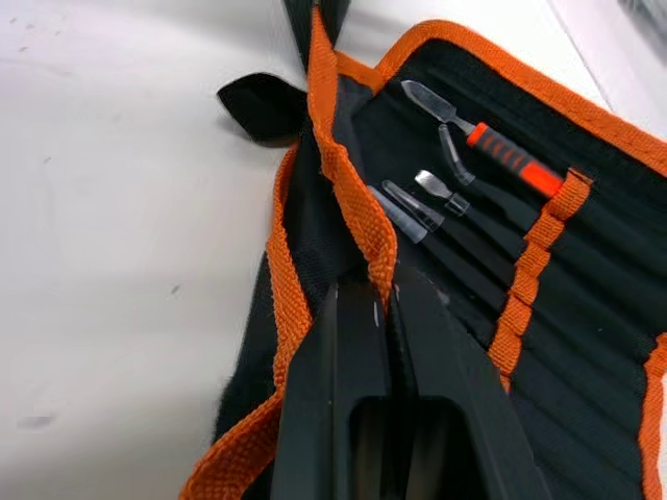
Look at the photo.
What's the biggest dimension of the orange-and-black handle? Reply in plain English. My estimate is 1.5in.
